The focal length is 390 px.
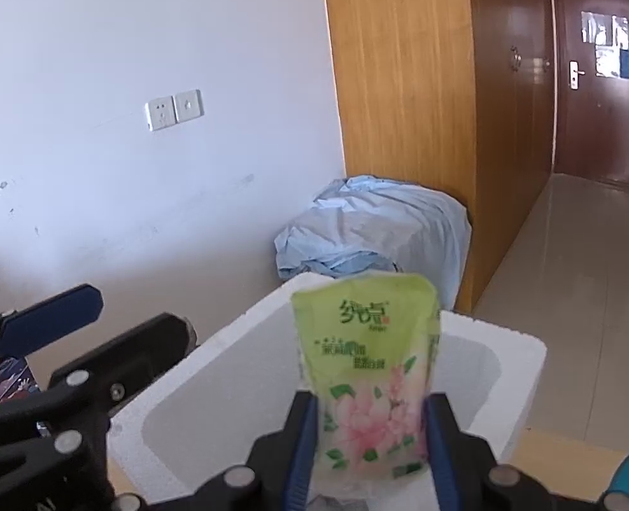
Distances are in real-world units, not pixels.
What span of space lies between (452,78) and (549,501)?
1398 mm

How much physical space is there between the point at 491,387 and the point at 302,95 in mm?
1388

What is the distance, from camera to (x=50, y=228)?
2.623 ft

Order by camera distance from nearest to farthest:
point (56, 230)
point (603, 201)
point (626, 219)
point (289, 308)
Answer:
point (289, 308)
point (56, 230)
point (626, 219)
point (603, 201)

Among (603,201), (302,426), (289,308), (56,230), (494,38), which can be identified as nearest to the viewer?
(302,426)

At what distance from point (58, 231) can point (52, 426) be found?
94.1 centimetres

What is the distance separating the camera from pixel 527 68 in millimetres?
1784

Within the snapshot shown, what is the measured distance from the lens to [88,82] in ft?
2.603

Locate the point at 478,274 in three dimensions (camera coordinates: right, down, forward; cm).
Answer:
(69.1, 7.2, 155.0)

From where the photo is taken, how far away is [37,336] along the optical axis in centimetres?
13.8

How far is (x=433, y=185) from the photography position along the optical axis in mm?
1448

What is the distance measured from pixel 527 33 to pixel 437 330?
7.697 feet

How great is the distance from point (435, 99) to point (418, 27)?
28.3 centimetres

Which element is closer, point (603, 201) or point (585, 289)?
point (585, 289)

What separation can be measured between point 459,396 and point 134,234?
99.4cm

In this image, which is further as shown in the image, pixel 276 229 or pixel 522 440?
pixel 276 229

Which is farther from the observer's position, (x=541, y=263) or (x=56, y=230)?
(x=541, y=263)

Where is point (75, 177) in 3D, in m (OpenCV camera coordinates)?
(-0.601, -0.210, 0.831)

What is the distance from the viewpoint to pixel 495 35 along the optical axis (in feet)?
4.189

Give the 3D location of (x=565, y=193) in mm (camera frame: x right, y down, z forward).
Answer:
(1994, -567, 2660)

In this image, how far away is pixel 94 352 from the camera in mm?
101

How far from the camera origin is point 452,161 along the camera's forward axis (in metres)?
1.352

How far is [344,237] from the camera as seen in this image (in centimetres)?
126.4
